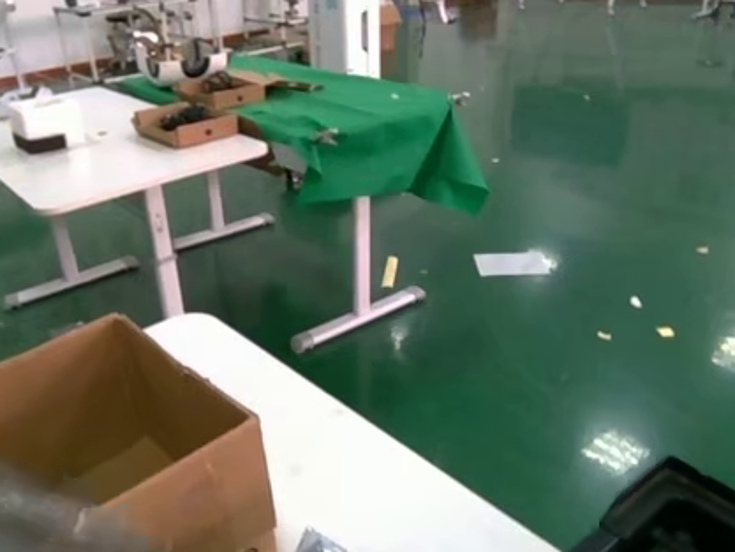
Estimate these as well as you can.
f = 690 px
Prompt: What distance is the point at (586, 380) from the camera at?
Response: approximately 2.00 metres

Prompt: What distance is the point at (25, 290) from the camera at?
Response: approximately 2.52 metres

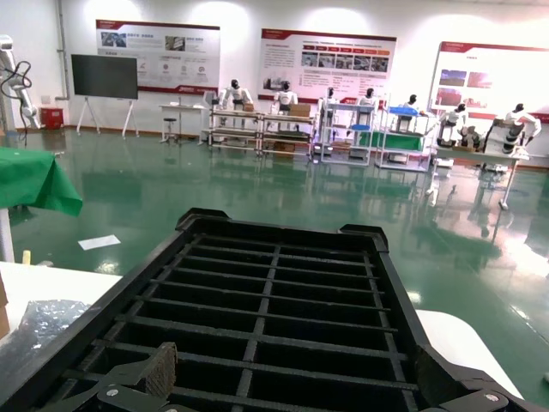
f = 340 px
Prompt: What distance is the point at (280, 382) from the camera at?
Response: approximately 0.31 metres

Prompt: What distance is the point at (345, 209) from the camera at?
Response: approximately 4.00 metres

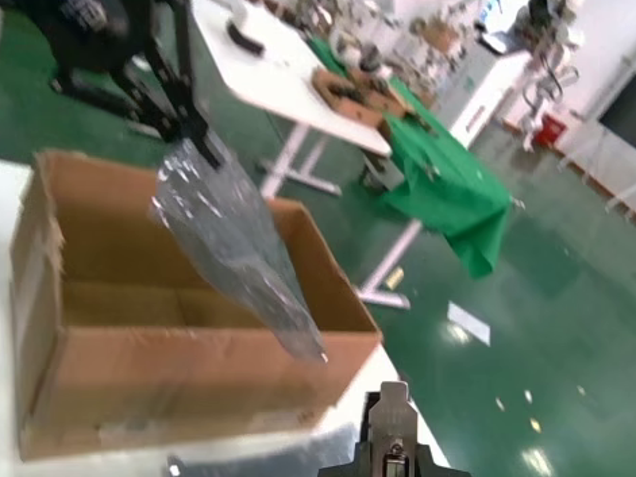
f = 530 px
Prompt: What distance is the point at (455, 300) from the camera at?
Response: approximately 2.76 metres

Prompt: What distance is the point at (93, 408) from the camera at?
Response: approximately 0.44 metres

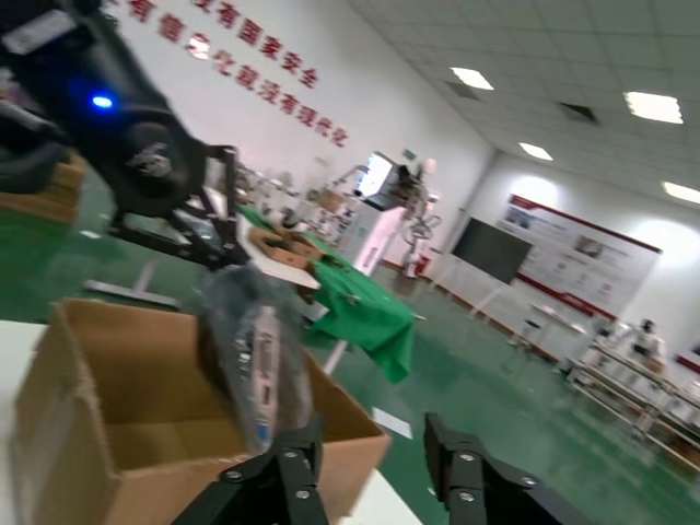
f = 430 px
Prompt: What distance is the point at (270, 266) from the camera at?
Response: approximately 1.67 metres

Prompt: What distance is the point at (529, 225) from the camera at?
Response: approximately 7.94 metres

